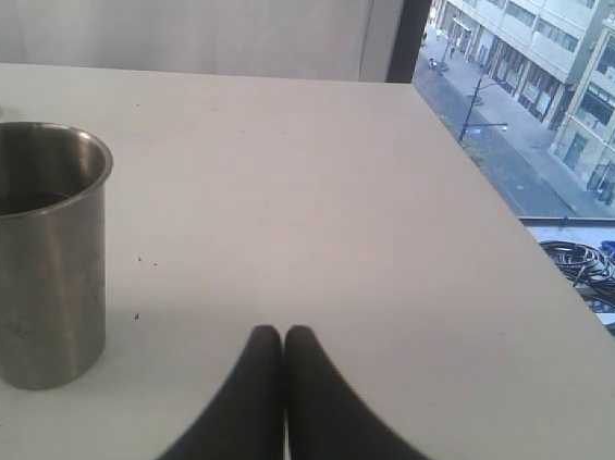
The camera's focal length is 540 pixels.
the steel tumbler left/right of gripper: left
